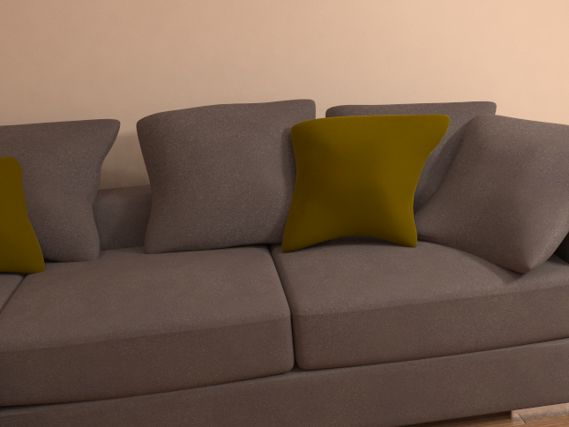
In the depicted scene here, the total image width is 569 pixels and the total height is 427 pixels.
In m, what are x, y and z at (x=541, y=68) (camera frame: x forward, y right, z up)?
(3.95, 1.29, 0.73)

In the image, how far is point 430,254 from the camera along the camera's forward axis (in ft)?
9.40

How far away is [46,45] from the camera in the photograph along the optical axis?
366 centimetres

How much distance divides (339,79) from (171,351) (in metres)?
1.83

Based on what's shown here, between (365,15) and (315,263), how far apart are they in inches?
57.2

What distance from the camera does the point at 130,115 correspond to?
149 inches

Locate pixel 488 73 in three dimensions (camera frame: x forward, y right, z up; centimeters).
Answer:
(392, 102, 70)

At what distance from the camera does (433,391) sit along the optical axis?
268 cm

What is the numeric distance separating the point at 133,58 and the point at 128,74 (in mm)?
78

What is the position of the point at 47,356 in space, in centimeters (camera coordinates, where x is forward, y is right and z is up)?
(248, -75, -46)

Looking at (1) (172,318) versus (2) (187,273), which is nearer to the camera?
(1) (172,318)

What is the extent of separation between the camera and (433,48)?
3.86m

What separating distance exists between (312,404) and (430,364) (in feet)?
1.39

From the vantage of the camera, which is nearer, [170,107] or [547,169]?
[547,169]

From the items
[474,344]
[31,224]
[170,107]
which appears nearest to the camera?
[474,344]

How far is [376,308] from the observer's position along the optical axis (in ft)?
8.44

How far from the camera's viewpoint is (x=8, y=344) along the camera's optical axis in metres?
2.47

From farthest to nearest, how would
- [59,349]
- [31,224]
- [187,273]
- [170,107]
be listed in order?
1. [170,107]
2. [31,224]
3. [187,273]
4. [59,349]

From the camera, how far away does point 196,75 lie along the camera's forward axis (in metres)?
3.77

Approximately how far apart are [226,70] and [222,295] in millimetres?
1469

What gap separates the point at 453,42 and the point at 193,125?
1431 mm

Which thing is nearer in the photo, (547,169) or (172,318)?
(172,318)

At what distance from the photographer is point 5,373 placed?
8.16 feet
